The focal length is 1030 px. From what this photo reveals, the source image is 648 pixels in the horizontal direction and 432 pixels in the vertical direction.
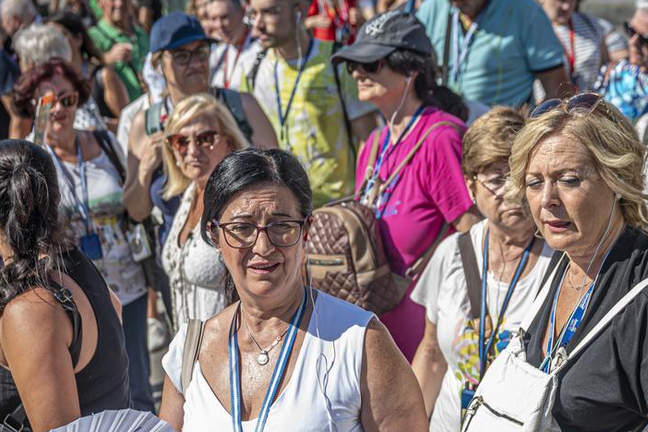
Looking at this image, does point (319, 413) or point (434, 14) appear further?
point (434, 14)

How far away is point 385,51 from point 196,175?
0.96 m

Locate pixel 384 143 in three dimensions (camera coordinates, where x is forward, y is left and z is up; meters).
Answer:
(4.42, -0.26, 0.31)

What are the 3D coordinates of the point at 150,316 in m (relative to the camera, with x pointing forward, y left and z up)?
(7.46, 1.23, -0.72)

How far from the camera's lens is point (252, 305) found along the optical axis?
2.69 m

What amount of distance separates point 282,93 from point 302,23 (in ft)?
1.36

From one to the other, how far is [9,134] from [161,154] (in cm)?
196

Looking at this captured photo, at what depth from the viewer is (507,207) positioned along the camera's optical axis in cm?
326

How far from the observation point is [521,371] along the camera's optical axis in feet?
7.95

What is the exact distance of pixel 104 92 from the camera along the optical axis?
322 inches

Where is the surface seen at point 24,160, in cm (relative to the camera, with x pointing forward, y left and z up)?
(312, 87, 16)

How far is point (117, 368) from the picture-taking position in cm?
325

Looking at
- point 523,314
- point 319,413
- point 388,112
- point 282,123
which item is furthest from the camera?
point 282,123

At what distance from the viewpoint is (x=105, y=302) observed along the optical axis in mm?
3236

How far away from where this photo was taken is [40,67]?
5.45 meters

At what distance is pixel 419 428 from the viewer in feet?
8.34

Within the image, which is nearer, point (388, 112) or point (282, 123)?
point (388, 112)

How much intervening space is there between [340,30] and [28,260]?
7.40 meters

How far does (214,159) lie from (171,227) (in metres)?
0.55

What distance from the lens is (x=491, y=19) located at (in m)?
5.87

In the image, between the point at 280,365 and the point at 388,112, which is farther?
the point at 388,112

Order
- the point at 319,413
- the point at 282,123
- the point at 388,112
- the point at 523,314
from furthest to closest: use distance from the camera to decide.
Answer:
the point at 282,123 → the point at 388,112 → the point at 523,314 → the point at 319,413

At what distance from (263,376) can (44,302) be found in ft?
2.42
